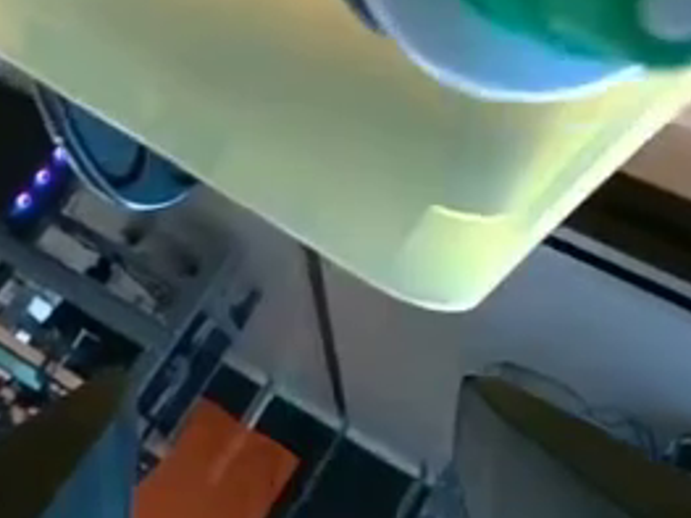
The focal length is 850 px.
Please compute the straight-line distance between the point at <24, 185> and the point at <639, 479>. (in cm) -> Roughly 327.8 cm in a straight line.
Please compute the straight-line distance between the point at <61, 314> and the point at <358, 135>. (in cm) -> Roughly 329.6 cm in a straight line.
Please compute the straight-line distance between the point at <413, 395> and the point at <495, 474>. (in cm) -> Roughly 359.8 cm in a straight line.
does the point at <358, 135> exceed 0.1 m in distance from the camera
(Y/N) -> Y
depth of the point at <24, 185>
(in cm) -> 309.7 cm from the camera.
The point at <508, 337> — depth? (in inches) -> 103.8 in from the camera.
